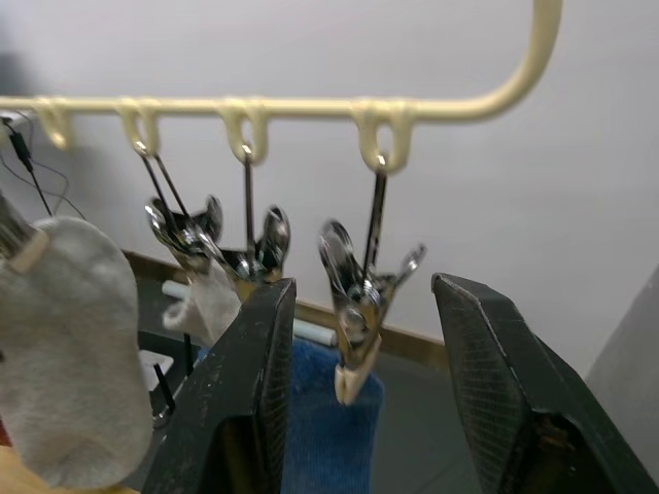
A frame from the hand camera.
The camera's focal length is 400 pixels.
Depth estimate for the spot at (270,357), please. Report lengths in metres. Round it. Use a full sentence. The spot at (270,357) sits 0.07 meters from the camera.
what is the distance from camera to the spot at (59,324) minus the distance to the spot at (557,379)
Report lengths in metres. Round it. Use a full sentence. In this image, the spot at (59,324) is behind the spot at (557,379) by roughly 0.18 meters.
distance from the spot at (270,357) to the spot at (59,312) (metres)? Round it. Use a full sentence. The distance of the spot at (270,357) from the spot at (59,312) is about 0.23 meters.
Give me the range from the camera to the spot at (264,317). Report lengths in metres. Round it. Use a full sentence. In this image, the depth of the spot at (264,317) is roughly 0.08 meters.
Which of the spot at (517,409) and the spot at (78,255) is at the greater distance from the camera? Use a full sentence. Depth comparison of the spot at (517,409) and the spot at (78,255): the farther is the spot at (78,255).
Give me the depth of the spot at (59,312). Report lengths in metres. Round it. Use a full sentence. Looking through the camera, the spot at (59,312) is about 0.24 meters away.
